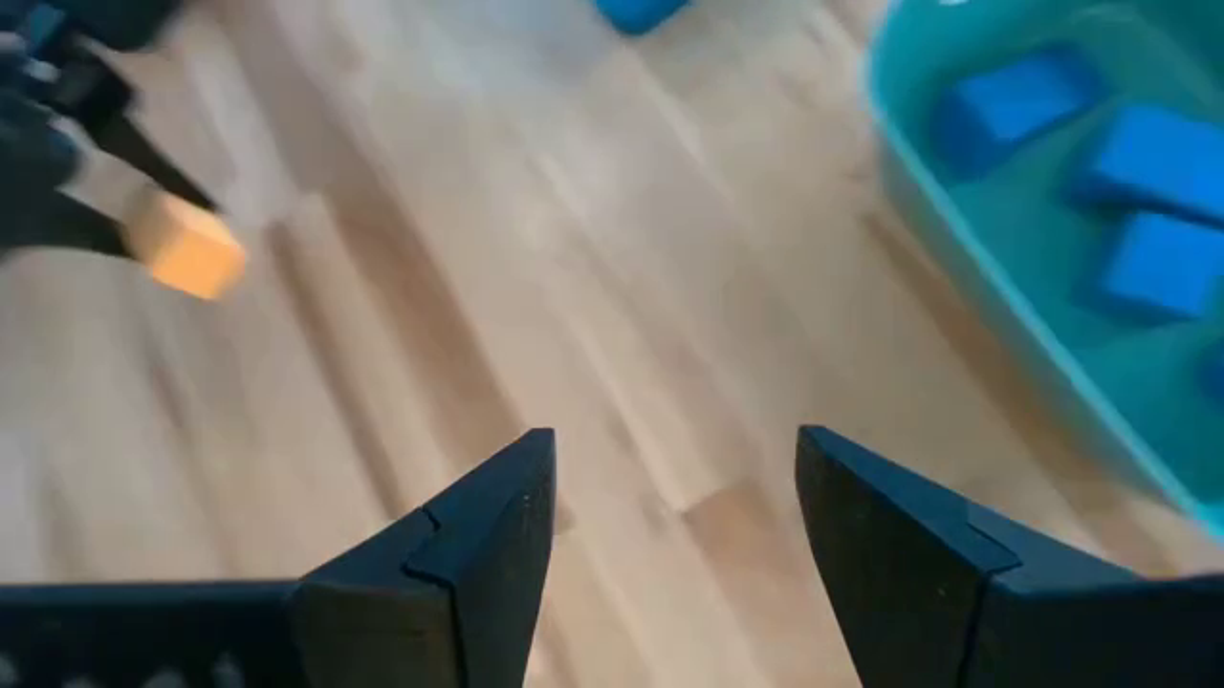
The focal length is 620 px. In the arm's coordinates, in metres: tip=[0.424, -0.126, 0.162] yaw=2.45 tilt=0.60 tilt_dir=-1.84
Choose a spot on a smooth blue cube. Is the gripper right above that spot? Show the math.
Smooth blue cube: pixel (1167, 266)
Where the gripper would land: (754, 455)
Offset right in the image ≈ 0.143 m
Offset up in the image ≈ 0.063 m
Image right, in the arm's axes = (cos(yaw), sin(yaw)) = (cos(2.45), sin(2.45)) = (-0.770, 0.638)
Image up, in the arm's axes = (-sin(yaw), cos(yaw)) = (-0.638, -0.770)
Move = offset right × image right + offset up × image up = 0.143 × (-0.770, 0.638) + 0.063 × (-0.638, -0.770) = (-0.150, 0.043) m
Target = tip + move = (0.424, -0.126) + (-0.150, 0.043) = (0.274, -0.083) m
Distance to move = √((-0.150)² + 0.043²) = 0.156 m
Lined up (within 0.02 m)? 0.156 ≥ 0.02, so no
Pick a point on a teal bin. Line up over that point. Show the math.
Teal bin: pixel (1018, 245)
Where the gripper would land: (754, 455)
Offset right in the image ≈ 0.109 m
Offset up in the image ≈ 0.084 m
Image right, in the arm's axes = (cos(yaw), sin(yaw)) = (cos(2.45), sin(2.45)) = (-0.770, 0.638)
Image up, in the arm's axes = (-sin(yaw), cos(yaw)) = (-0.638, -0.770)
Move = offset right × image right + offset up × image up = 0.109 × (-0.770, 0.638) + 0.084 × (-0.638, -0.770) = (-0.138, 0.005) m
Target = tip + move = (0.424, -0.126) + (-0.138, 0.005) = (0.286, -0.121) m
Distance to move = √((-0.138)² + 0.005²) = 0.138 m
Lined up before the move (within 0.02 m)? 0.138 ≥ 0.02, so no
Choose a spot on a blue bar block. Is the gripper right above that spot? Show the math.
Blue bar block: pixel (1008, 104)
Where the gripper would land: (754, 455)
Offset right in the image ≈ 0.104 m
Offset up in the image ≈ 0.133 m
Image right, in the arm's axes = (cos(yaw), sin(yaw)) = (cos(2.45), sin(2.45)) = (-0.770, 0.638)
Image up, in the arm's axes = (-sin(yaw), cos(yaw)) = (-0.638, -0.770)
Move = offset right × image right + offset up × image up = 0.104 × (-0.770, 0.638) + 0.133 × (-0.638, -0.770) = (-0.165, -0.036) m
Target = tip + move = (0.424, -0.126) + (-0.165, -0.036) = (0.259, -0.162) m
Distance to move = √((-0.165)² + (-0.036)²) = 0.169 m
Lined up (within 0.02 m)? 0.169 ≥ 0.02, so no
